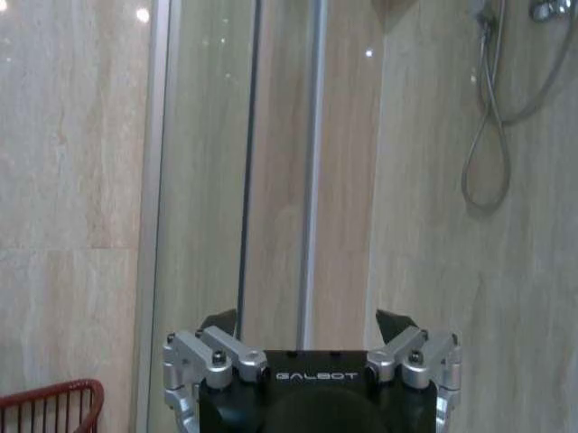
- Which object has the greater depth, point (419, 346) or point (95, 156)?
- point (95, 156)
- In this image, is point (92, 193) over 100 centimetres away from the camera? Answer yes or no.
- no
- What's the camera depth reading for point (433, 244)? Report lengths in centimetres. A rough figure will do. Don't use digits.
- one hundred one centimetres
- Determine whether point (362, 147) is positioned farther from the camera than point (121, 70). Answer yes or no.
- yes
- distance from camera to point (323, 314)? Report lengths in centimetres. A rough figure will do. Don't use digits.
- one hundred five centimetres
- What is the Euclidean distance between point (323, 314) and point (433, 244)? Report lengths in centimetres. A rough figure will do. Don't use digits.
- forty-two centimetres
